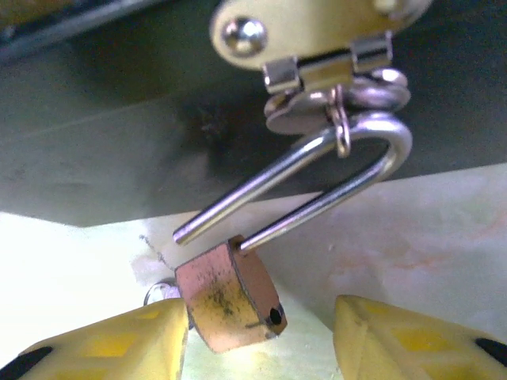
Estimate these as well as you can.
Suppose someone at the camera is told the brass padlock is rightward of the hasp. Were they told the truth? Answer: no
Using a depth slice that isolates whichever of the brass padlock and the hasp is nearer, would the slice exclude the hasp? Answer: no
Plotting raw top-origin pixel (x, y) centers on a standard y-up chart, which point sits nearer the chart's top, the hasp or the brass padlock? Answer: the brass padlock
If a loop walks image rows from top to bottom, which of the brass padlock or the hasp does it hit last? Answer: the brass padlock
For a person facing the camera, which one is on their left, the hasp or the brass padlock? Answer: the hasp
